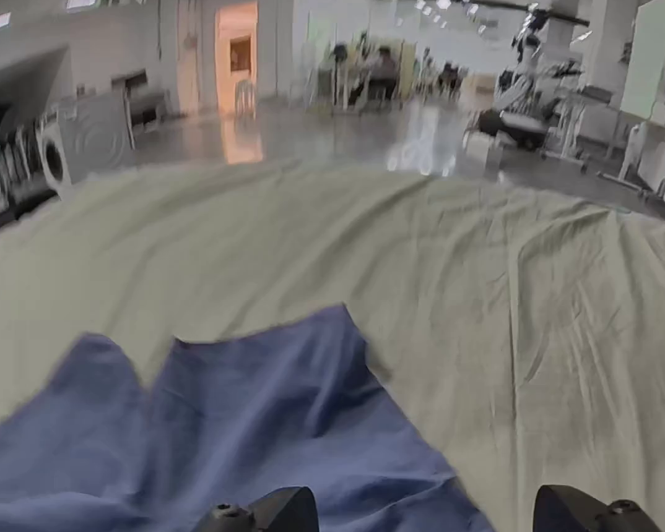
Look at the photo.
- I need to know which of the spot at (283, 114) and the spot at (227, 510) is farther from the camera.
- the spot at (283, 114)
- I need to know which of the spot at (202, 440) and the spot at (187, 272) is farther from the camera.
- the spot at (187, 272)
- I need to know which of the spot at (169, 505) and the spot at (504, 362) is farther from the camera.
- the spot at (504, 362)
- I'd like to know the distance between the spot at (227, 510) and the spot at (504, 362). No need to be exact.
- about 23 cm
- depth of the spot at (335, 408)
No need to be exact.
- about 21 cm
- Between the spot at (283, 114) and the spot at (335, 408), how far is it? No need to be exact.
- about 338 cm
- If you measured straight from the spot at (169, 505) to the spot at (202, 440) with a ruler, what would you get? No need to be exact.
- about 5 cm
